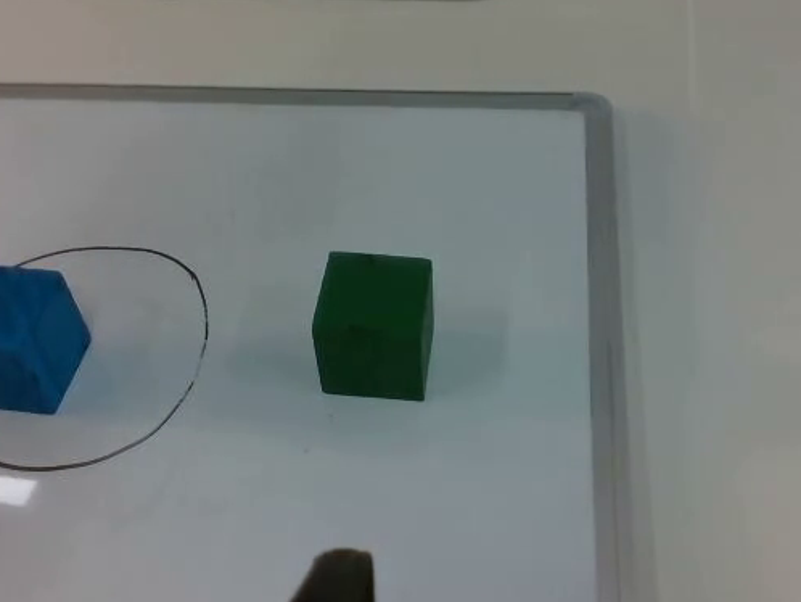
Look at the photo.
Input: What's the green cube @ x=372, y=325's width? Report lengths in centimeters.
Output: 5.4
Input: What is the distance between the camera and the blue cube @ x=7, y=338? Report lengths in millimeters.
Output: 439
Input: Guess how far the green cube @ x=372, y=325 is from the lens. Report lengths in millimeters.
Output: 432
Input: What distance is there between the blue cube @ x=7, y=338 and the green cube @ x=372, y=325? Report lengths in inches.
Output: 6.4
